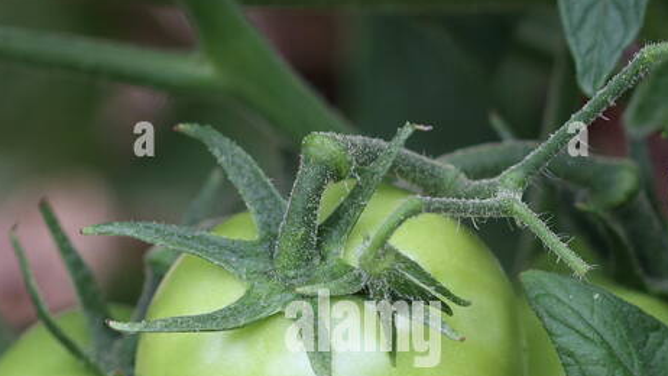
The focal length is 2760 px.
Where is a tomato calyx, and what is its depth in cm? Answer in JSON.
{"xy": [300, 250], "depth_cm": 37.5}
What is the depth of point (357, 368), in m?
0.374
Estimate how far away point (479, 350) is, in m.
0.381
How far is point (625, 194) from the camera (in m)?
0.408
